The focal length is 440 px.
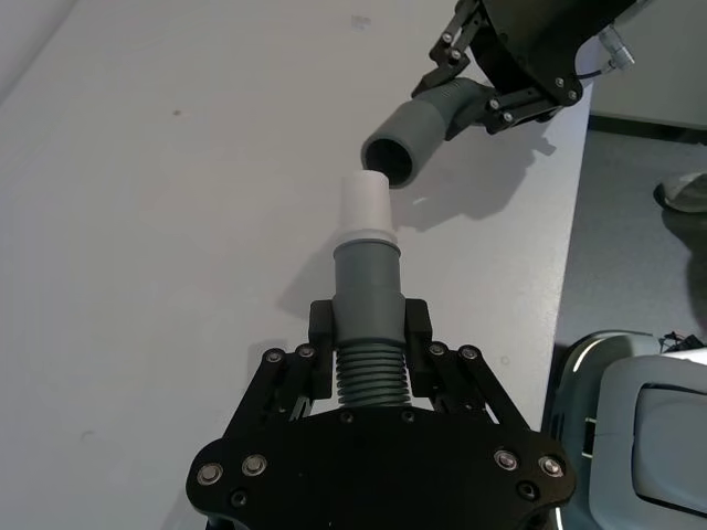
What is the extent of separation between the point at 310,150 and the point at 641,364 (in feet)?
2.203

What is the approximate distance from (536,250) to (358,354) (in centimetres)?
19.2

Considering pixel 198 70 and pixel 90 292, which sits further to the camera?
pixel 198 70

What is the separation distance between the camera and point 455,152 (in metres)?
0.324

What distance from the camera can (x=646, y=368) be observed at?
0.693 m

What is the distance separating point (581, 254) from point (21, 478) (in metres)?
1.163

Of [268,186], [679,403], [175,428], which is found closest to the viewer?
[175,428]

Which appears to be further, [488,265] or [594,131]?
[594,131]

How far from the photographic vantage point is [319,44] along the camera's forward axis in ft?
1.244

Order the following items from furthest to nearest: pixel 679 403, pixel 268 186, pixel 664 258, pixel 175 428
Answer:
1. pixel 664 258
2. pixel 679 403
3. pixel 268 186
4. pixel 175 428

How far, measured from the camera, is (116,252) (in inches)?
11.64

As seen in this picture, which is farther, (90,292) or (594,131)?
(594,131)

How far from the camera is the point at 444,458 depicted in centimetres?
10.2

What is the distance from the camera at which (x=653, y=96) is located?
3.603ft

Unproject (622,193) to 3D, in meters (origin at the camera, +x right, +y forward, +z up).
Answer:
(0.723, 1.156, 0.195)

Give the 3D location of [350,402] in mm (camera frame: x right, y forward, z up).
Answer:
(-1, 149, -47)

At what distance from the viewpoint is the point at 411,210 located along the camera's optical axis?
309 millimetres

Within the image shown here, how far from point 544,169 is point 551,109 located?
0.087 metres

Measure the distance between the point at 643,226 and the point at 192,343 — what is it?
1.215 meters

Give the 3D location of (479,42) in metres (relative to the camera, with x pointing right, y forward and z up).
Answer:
(0.069, 0.234, 0.122)

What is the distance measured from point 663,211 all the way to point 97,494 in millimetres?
1339

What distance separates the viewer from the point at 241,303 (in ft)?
0.927

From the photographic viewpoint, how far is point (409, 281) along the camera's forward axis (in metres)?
0.291
